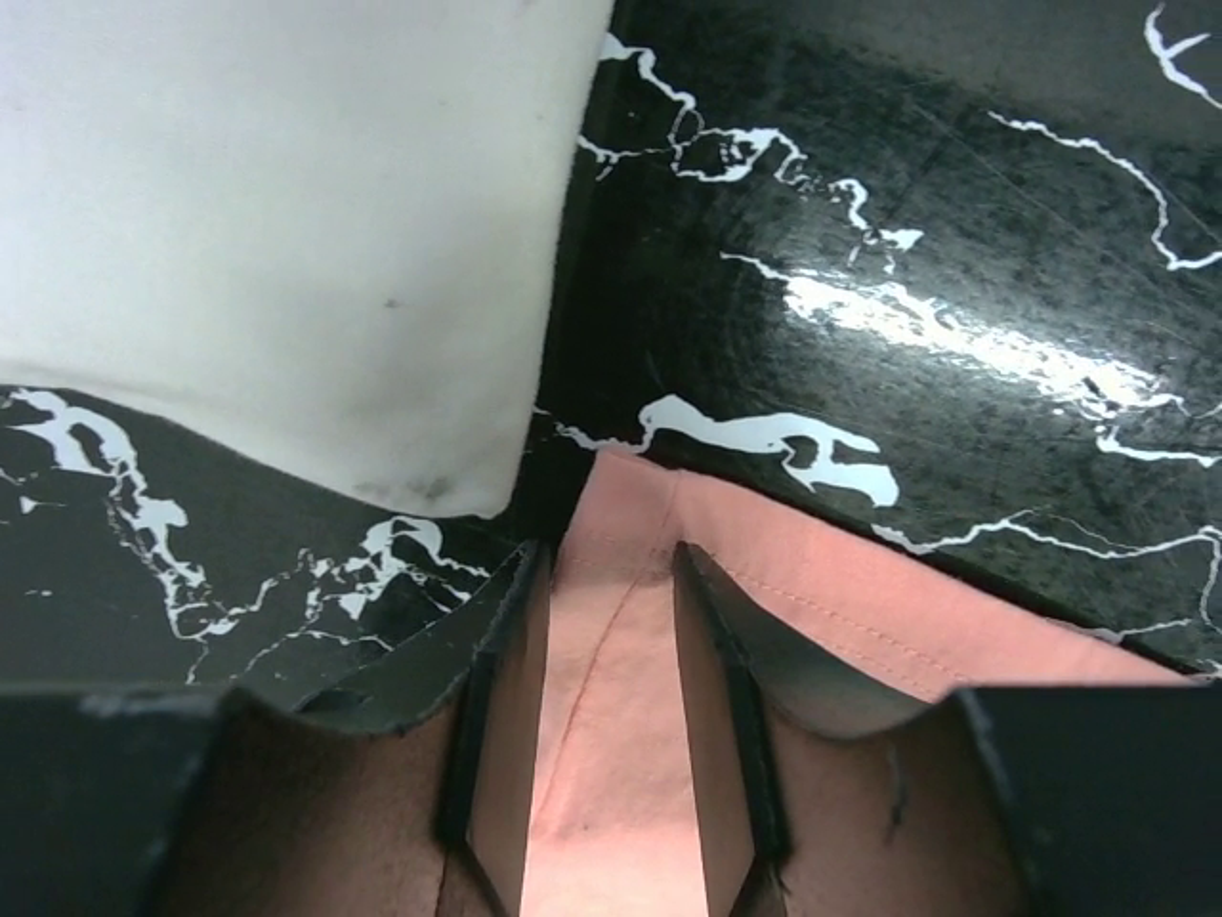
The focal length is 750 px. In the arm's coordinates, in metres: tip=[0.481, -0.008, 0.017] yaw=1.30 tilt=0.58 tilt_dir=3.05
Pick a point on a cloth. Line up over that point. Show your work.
Cloth: at (613, 849)
Where the gripper would land: (612, 556)
Gap right in the image ≈ 0.000 m
Gap up in the image ≈ -0.074 m
Image right, in the arm's axes = (cos(yaw), sin(yaw)) = (cos(1.30), sin(1.30)) = (0.267, 0.964)
Image up, in the arm's axes = (-sin(yaw), cos(yaw)) = (-0.964, 0.267)
Move = gap right × image right + gap up × image up = 0.000 × (0.267, 0.964) + (-0.074) × (-0.964, 0.267) = (0.071, -0.020) m
New position = tip + move = (0.481, -0.008) + (0.071, -0.020) = (0.552, -0.028) m
Distance to move = √(0.071² + (-0.020)²) = 0.074 m
Lined up already (within 0.02 m)? 0.074 ≥ 0.02, so no
